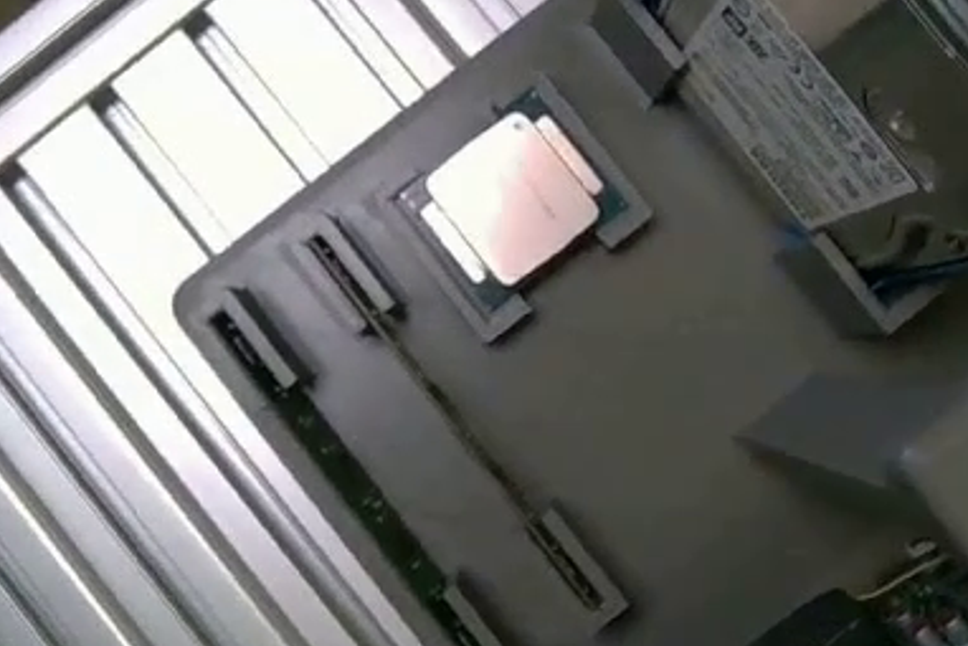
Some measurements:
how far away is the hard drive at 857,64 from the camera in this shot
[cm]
Looks like 20.2 cm.
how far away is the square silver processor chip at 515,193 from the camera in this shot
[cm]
Looks like 30.0 cm.
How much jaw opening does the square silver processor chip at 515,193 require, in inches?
It measures about 1.9 in.
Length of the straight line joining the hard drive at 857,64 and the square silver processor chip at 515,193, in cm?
They're about 11.8 cm apart.
